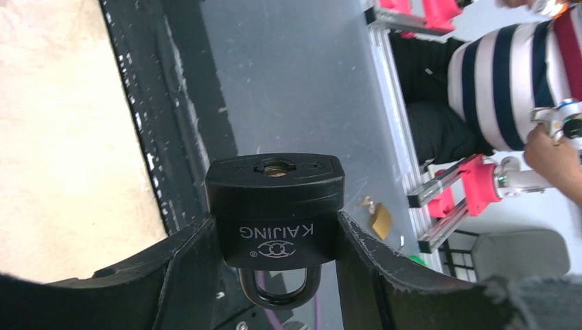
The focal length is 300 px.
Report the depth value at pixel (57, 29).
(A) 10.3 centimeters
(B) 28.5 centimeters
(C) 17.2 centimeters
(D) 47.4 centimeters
(B) 28.5 centimeters
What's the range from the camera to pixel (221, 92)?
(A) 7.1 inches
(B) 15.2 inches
(B) 15.2 inches
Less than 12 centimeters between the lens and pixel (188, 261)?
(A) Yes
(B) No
(A) Yes
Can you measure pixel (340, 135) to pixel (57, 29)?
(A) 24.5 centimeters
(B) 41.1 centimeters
(B) 41.1 centimeters
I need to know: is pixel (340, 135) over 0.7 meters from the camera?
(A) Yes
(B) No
(B) No
